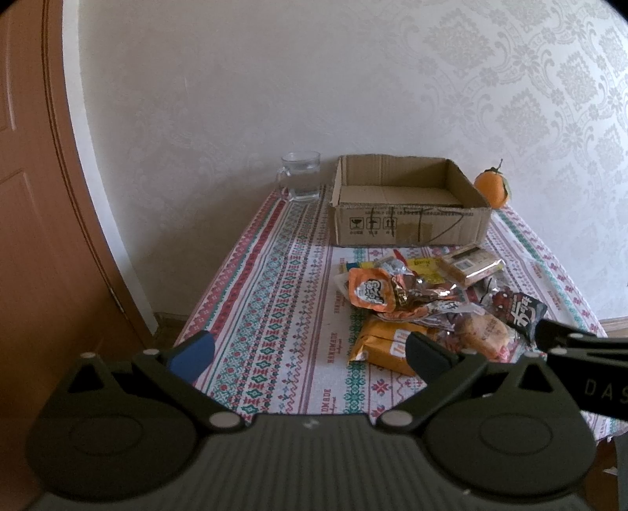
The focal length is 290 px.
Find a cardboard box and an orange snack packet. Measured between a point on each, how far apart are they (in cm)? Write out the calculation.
Cardboard box: at (456, 212), depth ≈ 38.7 cm
Orange snack packet: at (371, 290), depth ≈ 32.7 cm
Gap across the image ≈ 18.0 cm
Depth gap = 38.7 − 32.7 = 6.0 cm
Straight-line distance = √(gap across the image² + depth gap²) = √(18.0² + 6.0²) = 19.0 cm
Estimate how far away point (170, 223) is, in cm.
78.9
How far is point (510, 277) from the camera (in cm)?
35.9
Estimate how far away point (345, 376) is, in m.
0.266
